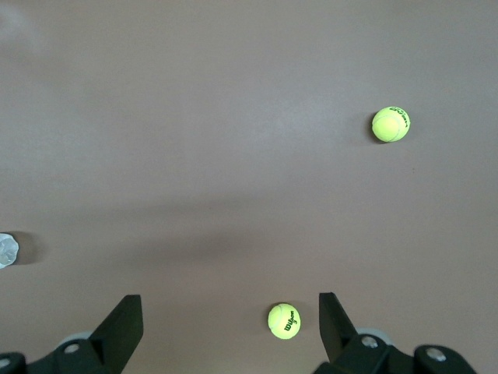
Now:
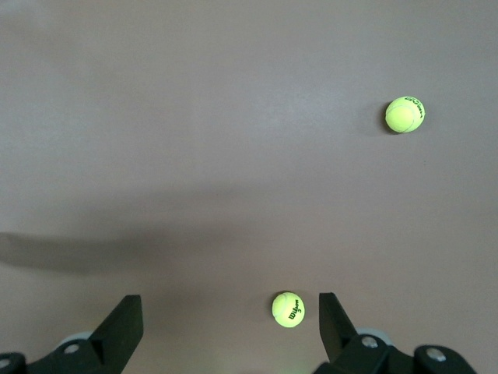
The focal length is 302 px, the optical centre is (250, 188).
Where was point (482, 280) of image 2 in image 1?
[476, 285]
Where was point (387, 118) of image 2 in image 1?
[373, 128]
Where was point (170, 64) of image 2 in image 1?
[161, 82]
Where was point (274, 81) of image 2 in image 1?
[262, 96]
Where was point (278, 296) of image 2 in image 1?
[274, 308]
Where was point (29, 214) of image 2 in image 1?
[26, 233]
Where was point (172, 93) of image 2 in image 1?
[163, 111]
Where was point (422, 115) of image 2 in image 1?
[407, 125]
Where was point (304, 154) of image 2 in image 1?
[294, 166]
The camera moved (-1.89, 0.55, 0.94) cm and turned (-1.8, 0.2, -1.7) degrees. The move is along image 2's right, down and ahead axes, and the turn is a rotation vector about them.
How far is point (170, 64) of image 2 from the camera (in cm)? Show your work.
Same point in image 1: (161, 82)
Lens distortion: small
With the camera's turn undone = (161, 82) rotated by (1.8, -0.2, 1.7) degrees = (162, 68)
Disparity in x = 162 - 170 = -8 px, too small to triangulate
Estimated depth ≈ 59.1 cm
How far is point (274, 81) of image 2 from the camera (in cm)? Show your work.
Same point in image 1: (262, 96)
Lens distortion: small
With the camera's turn undone = (262, 96) rotated by (1.8, -0.2, 1.7) degrees = (264, 86)
Disparity in x = 264 - 274 = -10 px
Pixels from centre = 264 - 250 = 14 px
Depth = (focal length × move right - pixels from centre × move ahead) / disparity = (302 × (-1.89) - 14 × 0.94) / (-10) = (-570.78 - 13.16) / (-10) = -583.94 / (-10) = 58.4 cm
